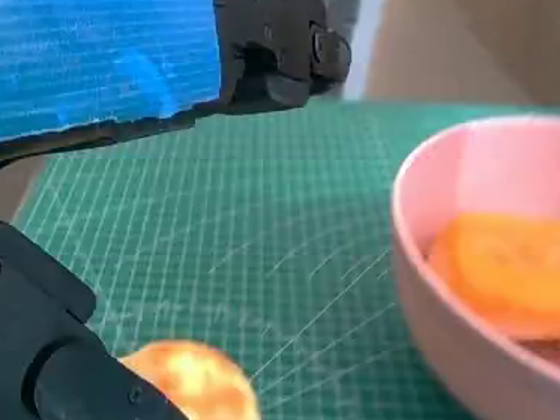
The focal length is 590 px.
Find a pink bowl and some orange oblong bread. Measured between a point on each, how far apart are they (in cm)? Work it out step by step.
Pink bowl: pixel (526, 411), depth ≈ 20.3 cm
Orange oblong bread: pixel (548, 281), depth ≈ 27.7 cm
Difference in the image plane ≈ 6.1 cm
Depth difference = 27.7 − 20.3 = 7.4 cm
Total distance = √(difference in the image plane² + depth difference²) = √(6.1² + 7.4²) = 9.6 cm
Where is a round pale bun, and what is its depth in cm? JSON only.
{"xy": [224, 416], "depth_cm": 23.7}
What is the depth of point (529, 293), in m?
0.273
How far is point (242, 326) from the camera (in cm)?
32.3
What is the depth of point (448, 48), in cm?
212.0
